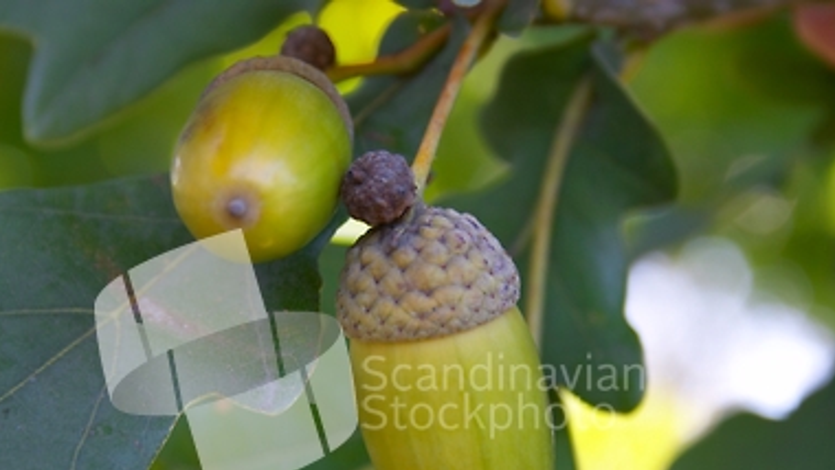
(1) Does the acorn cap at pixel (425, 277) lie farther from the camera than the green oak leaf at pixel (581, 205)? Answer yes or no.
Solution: No
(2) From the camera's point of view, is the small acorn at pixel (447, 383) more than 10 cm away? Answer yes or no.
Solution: Yes
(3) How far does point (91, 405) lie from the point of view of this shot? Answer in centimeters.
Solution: 14.9 cm
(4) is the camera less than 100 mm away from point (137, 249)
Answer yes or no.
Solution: No
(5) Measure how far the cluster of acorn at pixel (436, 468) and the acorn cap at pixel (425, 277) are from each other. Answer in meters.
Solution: 0.015 m
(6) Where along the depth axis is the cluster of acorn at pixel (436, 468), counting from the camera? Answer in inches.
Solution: 5.5 in
